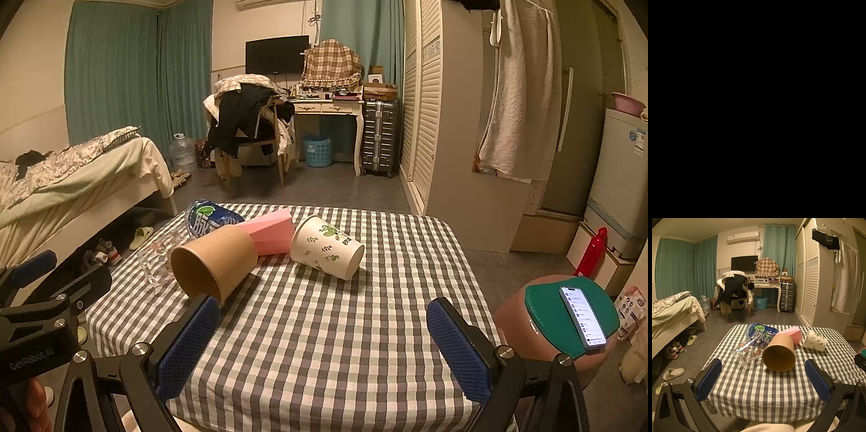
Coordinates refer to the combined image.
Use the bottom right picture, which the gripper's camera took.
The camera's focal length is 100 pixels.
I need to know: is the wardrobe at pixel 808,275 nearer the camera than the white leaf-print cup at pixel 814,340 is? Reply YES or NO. NO
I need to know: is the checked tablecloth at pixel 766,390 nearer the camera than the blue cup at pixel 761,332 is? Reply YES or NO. YES
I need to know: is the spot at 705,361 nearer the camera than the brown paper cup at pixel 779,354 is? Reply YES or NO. NO
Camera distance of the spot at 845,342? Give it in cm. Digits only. 34.2
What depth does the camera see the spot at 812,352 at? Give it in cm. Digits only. 31.2
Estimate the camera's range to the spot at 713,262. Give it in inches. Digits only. 96.7
